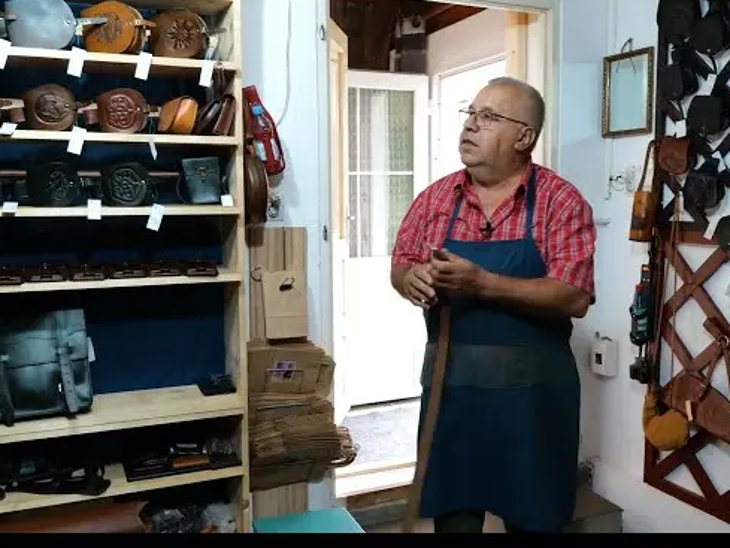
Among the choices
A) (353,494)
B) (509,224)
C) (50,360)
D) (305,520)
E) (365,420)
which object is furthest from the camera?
(365,420)

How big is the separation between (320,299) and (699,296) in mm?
1363

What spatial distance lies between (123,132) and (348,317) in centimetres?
209

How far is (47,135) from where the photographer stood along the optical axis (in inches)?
73.9

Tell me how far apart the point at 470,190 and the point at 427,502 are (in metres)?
0.77

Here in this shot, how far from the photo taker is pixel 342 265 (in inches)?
141

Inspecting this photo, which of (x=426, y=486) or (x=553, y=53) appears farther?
(x=553, y=53)

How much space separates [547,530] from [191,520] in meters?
1.23

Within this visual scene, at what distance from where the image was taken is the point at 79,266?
204 centimetres

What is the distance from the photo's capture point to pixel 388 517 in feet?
9.59

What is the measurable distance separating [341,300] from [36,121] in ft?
6.47

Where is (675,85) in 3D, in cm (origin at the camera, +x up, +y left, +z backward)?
(67, -111, -243)

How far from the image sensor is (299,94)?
96.2 inches

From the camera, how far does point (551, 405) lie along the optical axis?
64.1 inches

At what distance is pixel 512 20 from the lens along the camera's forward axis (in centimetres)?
297

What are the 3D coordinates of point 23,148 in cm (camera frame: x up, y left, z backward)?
(39, 107, -210)

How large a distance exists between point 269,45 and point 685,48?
1479mm

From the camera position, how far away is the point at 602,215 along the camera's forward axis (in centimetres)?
284

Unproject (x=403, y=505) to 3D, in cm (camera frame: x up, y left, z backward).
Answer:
(-101, -17, -299)

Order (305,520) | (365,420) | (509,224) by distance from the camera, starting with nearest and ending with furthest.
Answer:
(509,224) → (305,520) → (365,420)

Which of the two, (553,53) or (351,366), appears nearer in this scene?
(553,53)

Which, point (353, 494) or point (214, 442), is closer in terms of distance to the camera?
point (214, 442)

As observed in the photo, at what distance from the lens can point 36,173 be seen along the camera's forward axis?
1944mm
